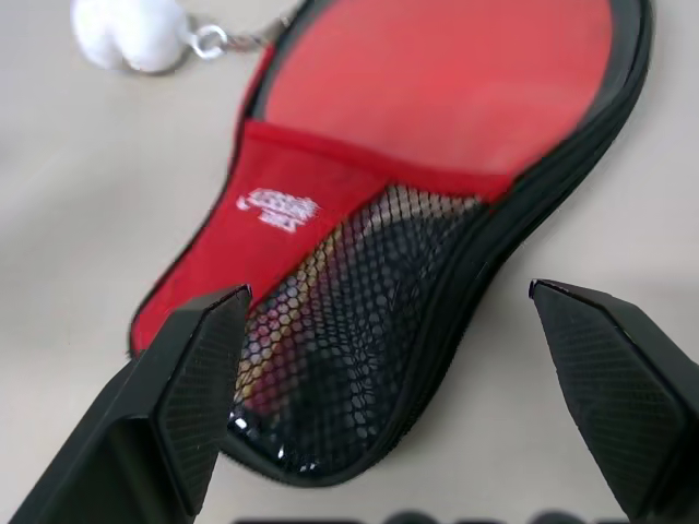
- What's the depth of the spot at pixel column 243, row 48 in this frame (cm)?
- 26.3 cm
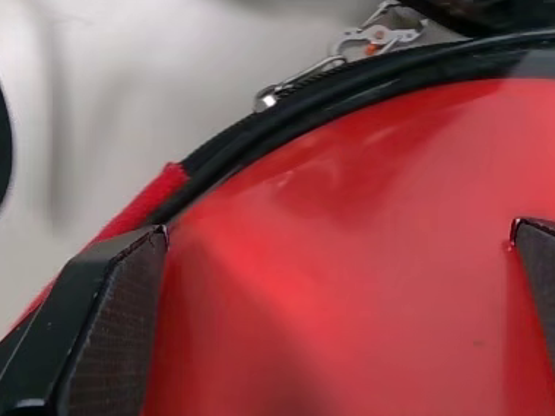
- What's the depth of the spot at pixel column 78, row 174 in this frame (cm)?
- 14.1 cm
